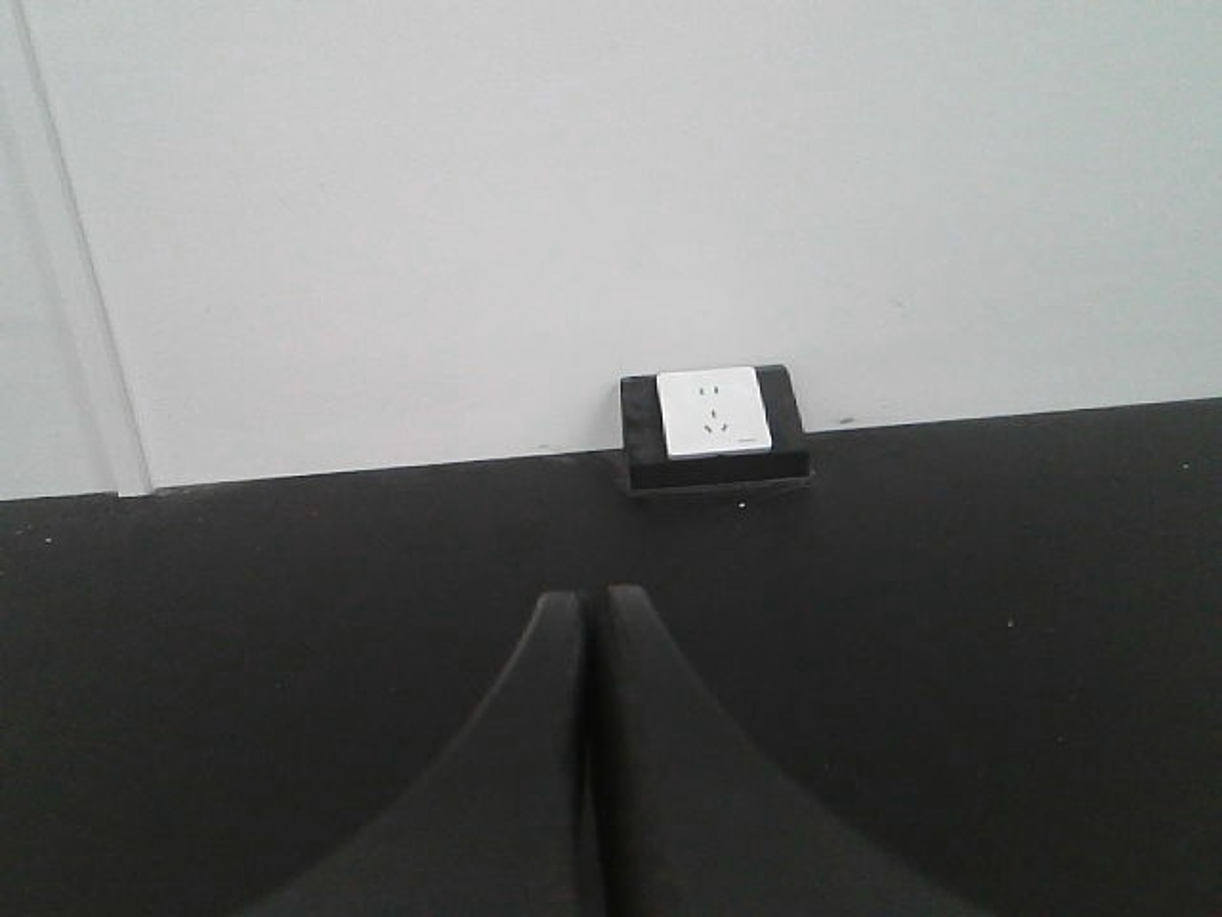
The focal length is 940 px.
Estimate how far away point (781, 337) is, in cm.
81.8
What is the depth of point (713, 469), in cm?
75.9
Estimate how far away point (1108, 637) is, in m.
0.543
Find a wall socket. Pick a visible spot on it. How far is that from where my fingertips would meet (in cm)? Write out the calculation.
Where the fingertips would meet: pixel (592, 649), depth ≈ 12.0 cm
Wall socket: pixel (715, 415), depth ≈ 78.0 cm
Ahead = object depth − fingertip depth = 78.0 − 12.0 = 66.0 cm
Right of the fingertips ≈ 10.4 cm
Down from the fingertips ≈ -3.0 cm
Distance = √(ahead² + right² + down²) = √(66.0² + 10.4² + (-3.0)²) = 66.9 cm
